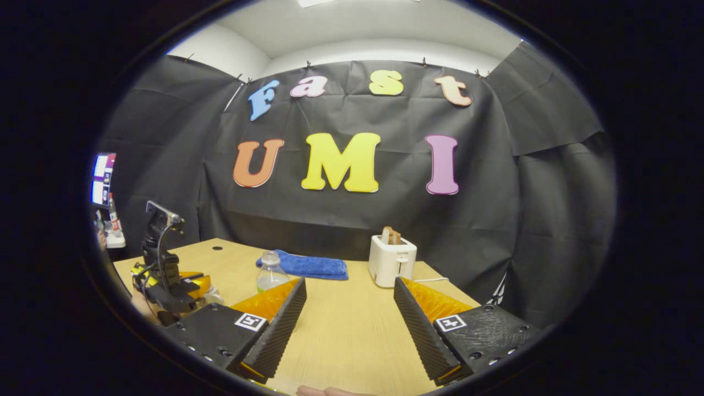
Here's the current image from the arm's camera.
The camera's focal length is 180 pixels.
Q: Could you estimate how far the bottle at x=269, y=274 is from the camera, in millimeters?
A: 254 mm
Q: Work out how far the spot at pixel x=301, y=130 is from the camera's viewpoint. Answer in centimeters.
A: 87.3 cm
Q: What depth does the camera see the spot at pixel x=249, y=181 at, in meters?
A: 0.882 m
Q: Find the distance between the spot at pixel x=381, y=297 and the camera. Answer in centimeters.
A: 44.2 cm
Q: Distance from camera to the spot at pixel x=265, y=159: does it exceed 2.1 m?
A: no
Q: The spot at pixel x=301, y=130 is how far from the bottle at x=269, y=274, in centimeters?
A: 87.0 cm
